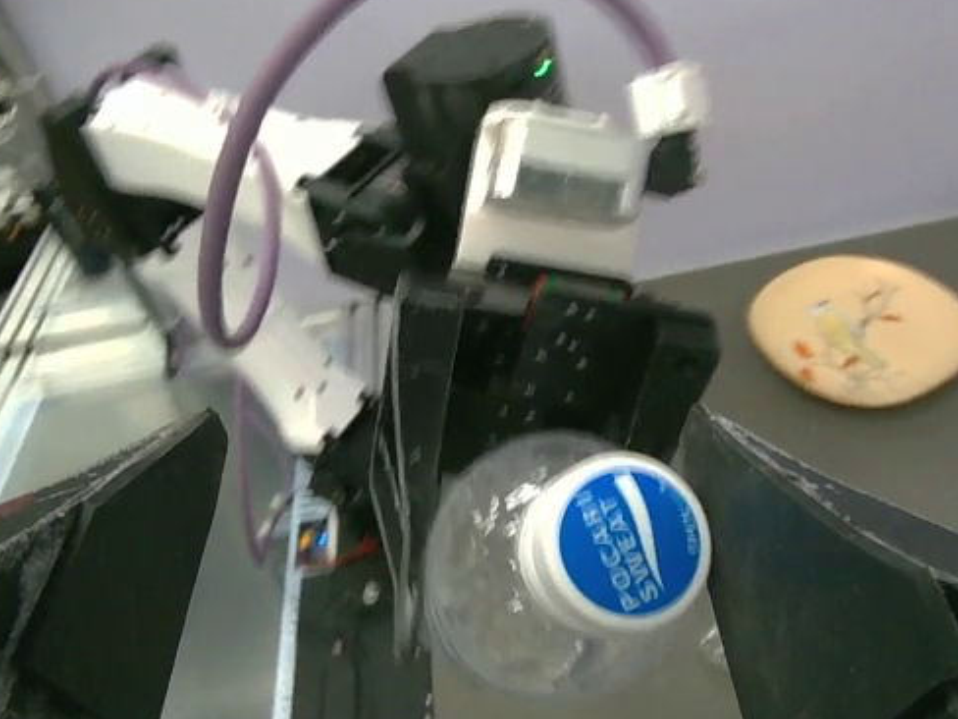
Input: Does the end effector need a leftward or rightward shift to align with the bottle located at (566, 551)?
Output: right
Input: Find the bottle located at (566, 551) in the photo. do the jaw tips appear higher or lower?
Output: higher
